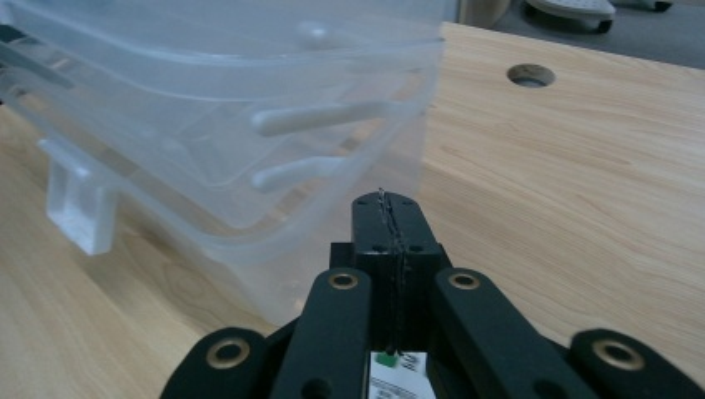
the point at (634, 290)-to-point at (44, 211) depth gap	3.9 inches
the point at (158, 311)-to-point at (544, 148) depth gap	2.7 inches
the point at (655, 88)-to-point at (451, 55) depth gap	3.2 inches
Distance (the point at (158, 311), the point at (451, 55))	16.0 inches
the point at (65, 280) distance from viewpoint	10.8 inches
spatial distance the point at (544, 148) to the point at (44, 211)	17.9 inches
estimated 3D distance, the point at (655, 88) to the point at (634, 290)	9.7 inches
